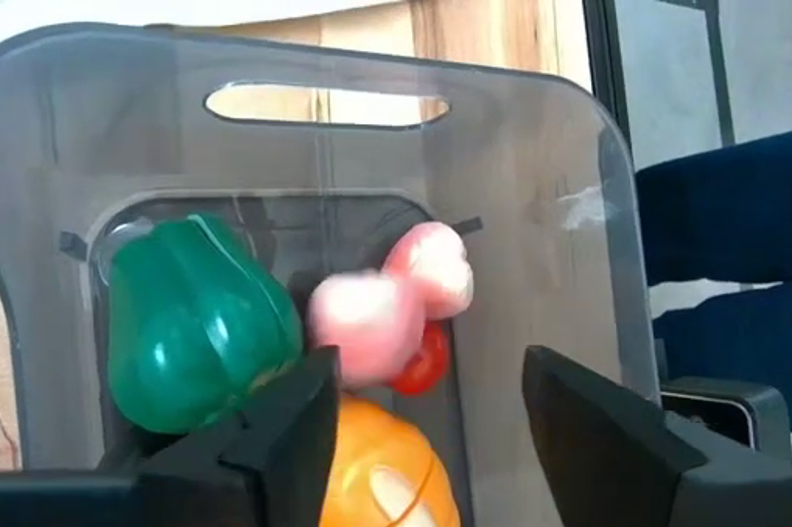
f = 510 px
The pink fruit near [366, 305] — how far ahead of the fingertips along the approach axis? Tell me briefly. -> Estimated 3.8 centimetres.
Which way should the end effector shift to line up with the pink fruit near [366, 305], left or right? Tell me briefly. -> Left for the pink fruit near [366, 305].
